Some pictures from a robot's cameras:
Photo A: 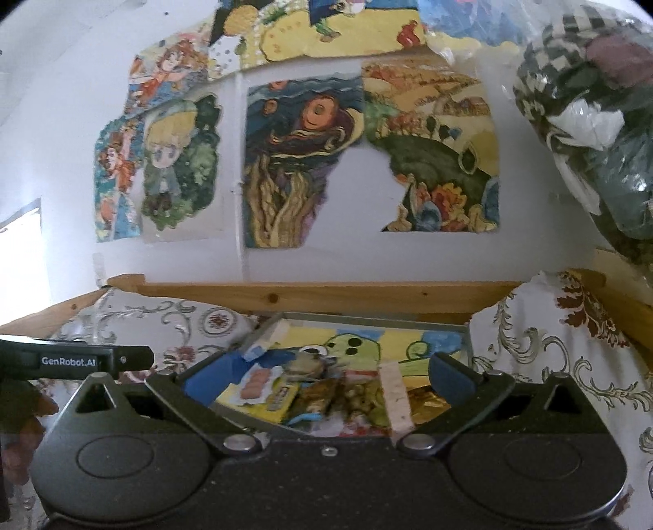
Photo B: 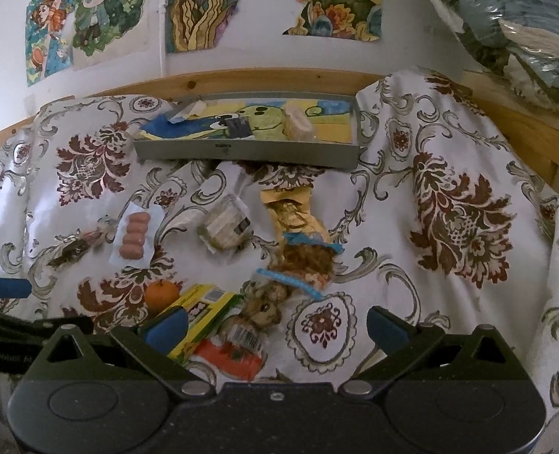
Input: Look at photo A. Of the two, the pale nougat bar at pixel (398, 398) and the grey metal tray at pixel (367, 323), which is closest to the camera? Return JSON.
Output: {"answer": "pale nougat bar"}
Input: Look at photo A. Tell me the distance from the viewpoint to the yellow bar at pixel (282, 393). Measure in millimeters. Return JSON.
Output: {"answer_mm": 403}
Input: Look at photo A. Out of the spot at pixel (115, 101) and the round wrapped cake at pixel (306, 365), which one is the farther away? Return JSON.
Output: {"answer": "spot at pixel (115, 101)"}
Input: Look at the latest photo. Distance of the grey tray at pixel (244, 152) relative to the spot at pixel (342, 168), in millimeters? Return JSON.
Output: {"answer_mm": 134}
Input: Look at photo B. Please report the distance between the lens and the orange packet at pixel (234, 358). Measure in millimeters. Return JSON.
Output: {"answer_mm": 190}
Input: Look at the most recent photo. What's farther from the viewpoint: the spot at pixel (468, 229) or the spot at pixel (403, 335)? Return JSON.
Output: {"answer": "spot at pixel (468, 229)"}
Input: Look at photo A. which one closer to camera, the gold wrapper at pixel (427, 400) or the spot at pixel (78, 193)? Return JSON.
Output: {"answer": "gold wrapper at pixel (427, 400)"}
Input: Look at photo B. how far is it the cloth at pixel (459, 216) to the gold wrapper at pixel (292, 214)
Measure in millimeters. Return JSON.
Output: {"answer_mm": 196}
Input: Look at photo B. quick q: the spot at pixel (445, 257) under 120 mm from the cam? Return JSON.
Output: {"answer": false}
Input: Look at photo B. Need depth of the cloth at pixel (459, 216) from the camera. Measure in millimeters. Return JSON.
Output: {"answer_mm": 252}
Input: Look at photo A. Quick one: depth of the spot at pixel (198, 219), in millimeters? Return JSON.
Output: {"answer_mm": 652}
